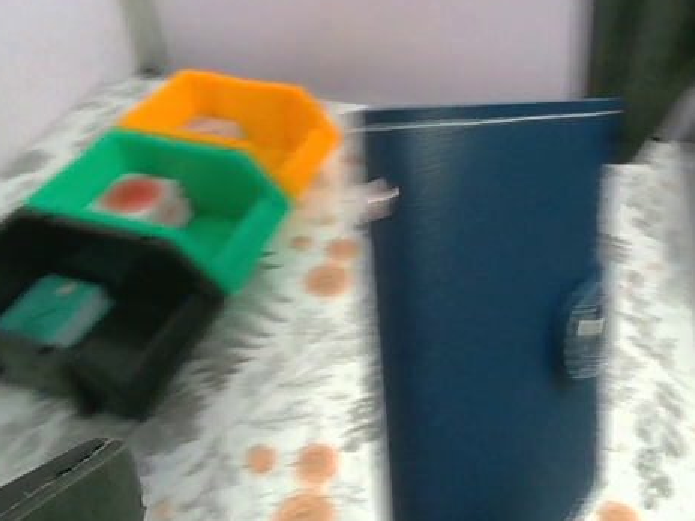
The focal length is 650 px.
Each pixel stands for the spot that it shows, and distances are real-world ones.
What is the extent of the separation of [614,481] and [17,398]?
433mm

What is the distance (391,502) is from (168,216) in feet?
1.773

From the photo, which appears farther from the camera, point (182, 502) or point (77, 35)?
point (77, 35)

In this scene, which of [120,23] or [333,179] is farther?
[120,23]

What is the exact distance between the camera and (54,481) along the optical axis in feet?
0.276

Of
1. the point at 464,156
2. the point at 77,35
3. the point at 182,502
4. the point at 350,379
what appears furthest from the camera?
the point at 77,35

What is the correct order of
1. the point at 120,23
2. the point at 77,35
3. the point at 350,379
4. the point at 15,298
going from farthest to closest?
the point at 120,23, the point at 77,35, the point at 15,298, the point at 350,379

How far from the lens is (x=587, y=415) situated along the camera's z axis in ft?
0.491

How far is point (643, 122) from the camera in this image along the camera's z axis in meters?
0.144

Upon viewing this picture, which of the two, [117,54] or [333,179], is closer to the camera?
[333,179]

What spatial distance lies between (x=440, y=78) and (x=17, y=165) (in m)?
0.491

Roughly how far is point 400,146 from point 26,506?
0.069m

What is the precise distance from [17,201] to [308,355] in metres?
0.366

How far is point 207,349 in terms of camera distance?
53.3 centimetres

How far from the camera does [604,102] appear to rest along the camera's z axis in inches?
5.43

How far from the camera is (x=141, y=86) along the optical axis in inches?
33.65

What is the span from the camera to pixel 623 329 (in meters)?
0.513

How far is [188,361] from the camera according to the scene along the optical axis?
20.72 inches

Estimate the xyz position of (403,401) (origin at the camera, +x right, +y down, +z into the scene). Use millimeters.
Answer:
(10, 25, 115)

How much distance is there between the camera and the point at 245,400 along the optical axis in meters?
0.496

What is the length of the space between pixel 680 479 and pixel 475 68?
540mm

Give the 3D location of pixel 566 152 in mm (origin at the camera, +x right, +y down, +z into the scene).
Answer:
(45, -22, 130)

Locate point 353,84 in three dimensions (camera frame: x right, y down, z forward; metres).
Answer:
(0.010, -0.232, 0.857)
